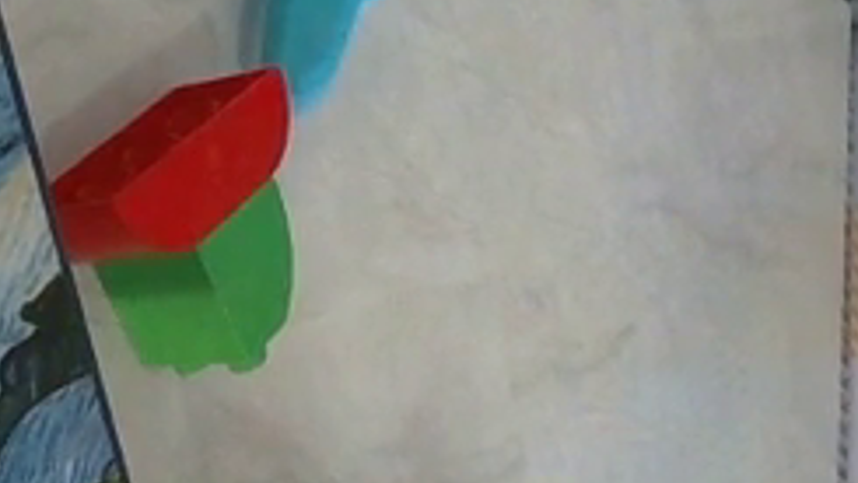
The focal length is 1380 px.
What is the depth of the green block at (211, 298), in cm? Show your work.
Real span ~ 3.9 cm
Opposite edges: (130, 338), (291, 260)
Apparent span = sqrt((291 - 130)**2 + (338 - 260)**2) = 179 px
Distance = focal length * real span / apparent span = 1380 * 3.9 / 179 = 30.1 cm
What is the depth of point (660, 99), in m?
0.542
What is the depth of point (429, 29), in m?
0.413
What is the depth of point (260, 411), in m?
0.343
